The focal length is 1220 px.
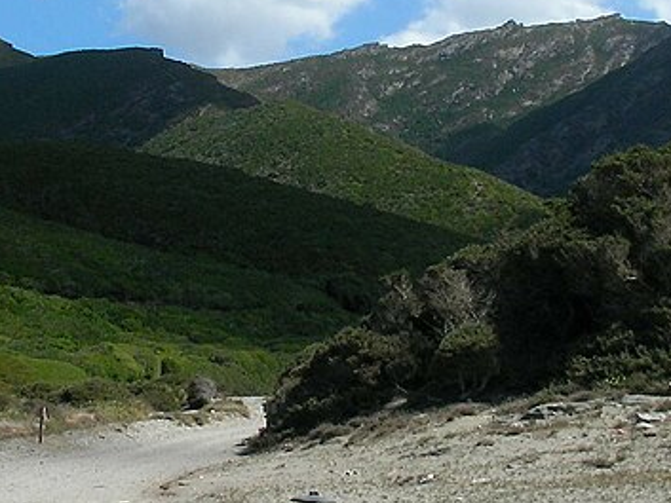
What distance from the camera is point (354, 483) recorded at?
15665 millimetres

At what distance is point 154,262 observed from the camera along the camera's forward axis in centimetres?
5982

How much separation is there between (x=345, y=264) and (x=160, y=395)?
31155mm

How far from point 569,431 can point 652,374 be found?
2.33 meters

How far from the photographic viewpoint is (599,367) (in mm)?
18640

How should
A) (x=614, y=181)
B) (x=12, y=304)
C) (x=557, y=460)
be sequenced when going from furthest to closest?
(x=12, y=304)
(x=614, y=181)
(x=557, y=460)

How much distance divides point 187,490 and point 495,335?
6.01 meters

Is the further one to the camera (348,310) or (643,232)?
(348,310)

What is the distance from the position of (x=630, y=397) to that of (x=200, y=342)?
32033 mm

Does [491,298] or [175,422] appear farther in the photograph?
[175,422]

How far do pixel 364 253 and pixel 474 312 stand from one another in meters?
46.3

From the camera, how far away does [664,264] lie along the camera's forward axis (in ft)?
62.9

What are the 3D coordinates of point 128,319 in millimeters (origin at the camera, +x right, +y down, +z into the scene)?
(-8420, 2778, 49229)

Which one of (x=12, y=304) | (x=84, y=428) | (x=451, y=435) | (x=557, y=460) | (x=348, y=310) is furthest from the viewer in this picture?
(x=348, y=310)

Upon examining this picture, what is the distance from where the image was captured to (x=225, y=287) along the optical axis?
57.7 meters

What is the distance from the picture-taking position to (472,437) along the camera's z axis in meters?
17.1

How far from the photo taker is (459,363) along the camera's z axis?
20643 millimetres

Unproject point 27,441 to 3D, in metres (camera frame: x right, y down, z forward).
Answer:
(-6.71, 4.14, 26.43)

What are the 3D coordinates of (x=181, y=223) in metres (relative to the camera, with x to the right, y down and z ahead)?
(-9.04, -1.67, 70.97)

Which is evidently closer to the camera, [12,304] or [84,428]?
[84,428]

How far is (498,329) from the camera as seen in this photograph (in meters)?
21.1

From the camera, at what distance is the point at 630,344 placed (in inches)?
742

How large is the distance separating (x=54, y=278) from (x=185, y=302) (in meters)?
6.03
